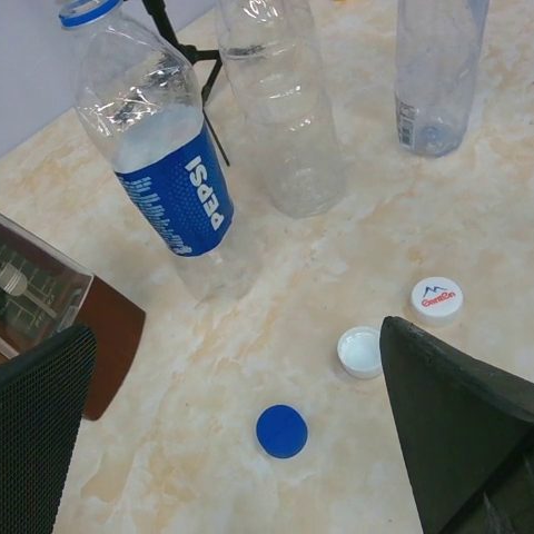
Looking at the gripper, you'd find the white cap near column 435, row 294 off to the right in this shot.
the location of the blue cap near column 280, row 423 relative to the white cap near column 435, row 294, in camera left/right, up/down, forward/back: 10.1 centimetres left, 7.8 centimetres down and 1.7 centimetres back
